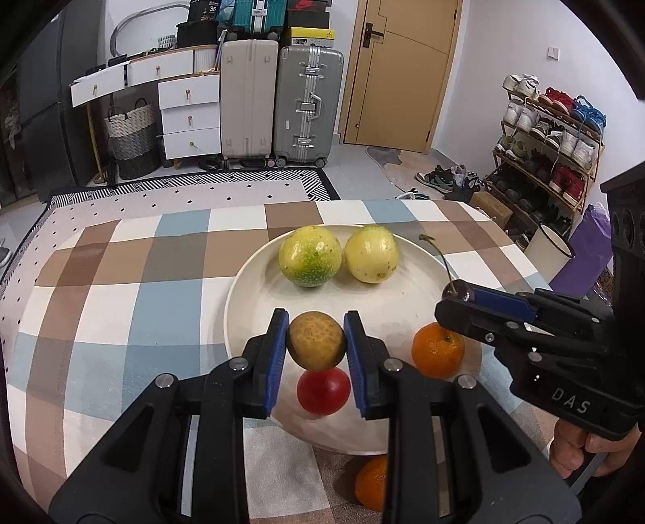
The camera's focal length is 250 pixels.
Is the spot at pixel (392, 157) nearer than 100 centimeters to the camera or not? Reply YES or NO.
NO
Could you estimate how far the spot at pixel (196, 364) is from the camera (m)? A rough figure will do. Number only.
0.19
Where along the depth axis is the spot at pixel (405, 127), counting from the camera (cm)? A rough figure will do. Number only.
260
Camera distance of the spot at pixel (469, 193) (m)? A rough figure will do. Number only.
1.84
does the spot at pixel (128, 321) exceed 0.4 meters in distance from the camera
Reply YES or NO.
NO
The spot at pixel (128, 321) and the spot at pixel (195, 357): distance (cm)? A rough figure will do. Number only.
9
